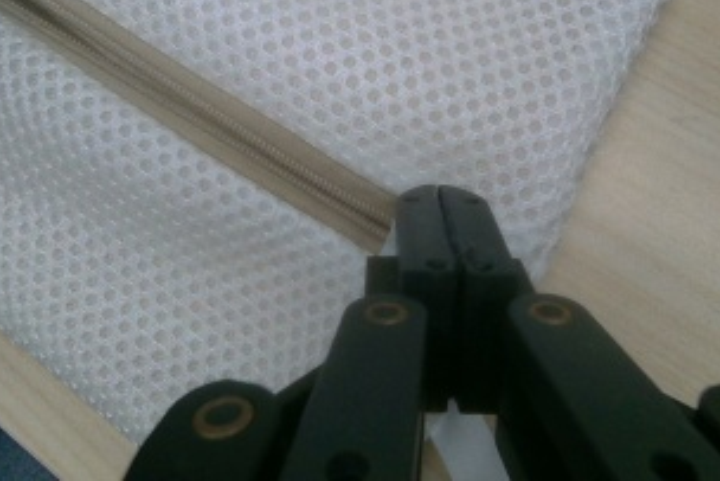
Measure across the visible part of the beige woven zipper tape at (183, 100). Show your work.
Real span ≈ 1.2 cm
Opposite edges: (124, 95), (155, 47)
Span in pixels = √((155 − 124)² + (95 − 47)²) = 57 px
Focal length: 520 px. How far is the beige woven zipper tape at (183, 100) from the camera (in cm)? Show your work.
Depth = focal length × real span / span in pixels = 520 × 1.2 / 57 = 10.9 cm
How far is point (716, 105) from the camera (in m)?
0.111
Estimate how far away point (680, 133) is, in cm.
11.2
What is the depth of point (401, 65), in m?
0.099
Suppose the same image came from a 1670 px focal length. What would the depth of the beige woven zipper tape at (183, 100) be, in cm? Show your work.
Depth = focal length × real span / span in pixels = 1670 × 1.2 / 57 = 35.2 cm
